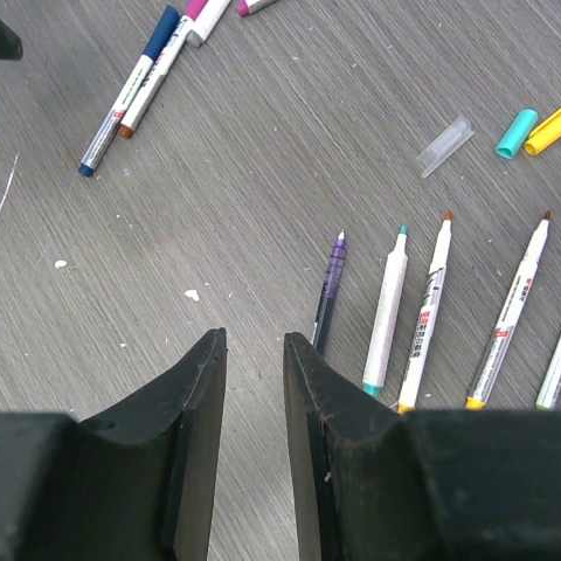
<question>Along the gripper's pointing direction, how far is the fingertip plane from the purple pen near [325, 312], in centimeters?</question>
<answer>About 9.8cm</answer>
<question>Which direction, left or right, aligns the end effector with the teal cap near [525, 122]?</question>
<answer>Right</answer>
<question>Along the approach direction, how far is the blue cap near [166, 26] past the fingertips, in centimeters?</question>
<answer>About 28.1cm</answer>
